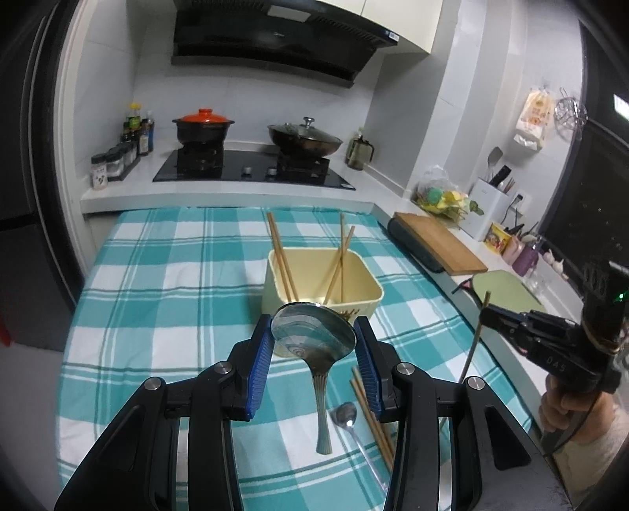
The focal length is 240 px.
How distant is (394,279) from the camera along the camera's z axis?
0.60 metres

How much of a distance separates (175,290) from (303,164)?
29.09 inches

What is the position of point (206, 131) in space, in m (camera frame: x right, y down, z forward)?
(-0.375, -0.460, 0.718)

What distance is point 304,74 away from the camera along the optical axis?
3.119 ft

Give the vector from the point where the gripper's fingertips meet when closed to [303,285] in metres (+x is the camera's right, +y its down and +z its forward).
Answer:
(-0.016, 0.011, 0.314)

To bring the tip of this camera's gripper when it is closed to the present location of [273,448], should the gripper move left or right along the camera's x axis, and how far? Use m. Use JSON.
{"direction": "left", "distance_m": 0.050}

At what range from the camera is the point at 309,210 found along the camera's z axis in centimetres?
78.9

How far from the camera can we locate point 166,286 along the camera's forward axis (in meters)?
0.41

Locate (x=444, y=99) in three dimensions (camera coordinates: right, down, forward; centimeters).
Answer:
(55.7, -68.0, 74.9)

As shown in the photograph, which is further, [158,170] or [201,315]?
[158,170]

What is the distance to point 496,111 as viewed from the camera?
0.66 metres

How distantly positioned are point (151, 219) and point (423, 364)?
2.454 feet

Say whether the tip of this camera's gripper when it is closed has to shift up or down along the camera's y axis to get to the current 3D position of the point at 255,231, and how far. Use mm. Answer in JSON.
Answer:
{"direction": "up", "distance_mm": 110}

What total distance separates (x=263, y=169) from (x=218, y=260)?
516 millimetres

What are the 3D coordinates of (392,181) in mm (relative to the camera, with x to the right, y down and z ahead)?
(379, -376, 1065)

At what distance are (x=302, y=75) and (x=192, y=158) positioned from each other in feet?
2.28

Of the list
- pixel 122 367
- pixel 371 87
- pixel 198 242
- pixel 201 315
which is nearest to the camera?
pixel 122 367

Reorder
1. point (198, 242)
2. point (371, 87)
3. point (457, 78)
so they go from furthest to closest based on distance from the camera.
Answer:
point (371, 87)
point (457, 78)
point (198, 242)

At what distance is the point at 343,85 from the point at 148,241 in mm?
1183

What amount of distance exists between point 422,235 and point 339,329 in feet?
2.22

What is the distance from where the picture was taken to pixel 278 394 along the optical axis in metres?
0.31

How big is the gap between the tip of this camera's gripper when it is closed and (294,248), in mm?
269

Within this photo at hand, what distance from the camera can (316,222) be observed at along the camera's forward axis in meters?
0.75

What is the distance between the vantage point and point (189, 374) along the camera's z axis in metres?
0.29

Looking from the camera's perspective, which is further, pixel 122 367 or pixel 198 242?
pixel 198 242

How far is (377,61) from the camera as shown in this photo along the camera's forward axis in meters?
0.99

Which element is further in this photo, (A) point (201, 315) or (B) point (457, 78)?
(B) point (457, 78)
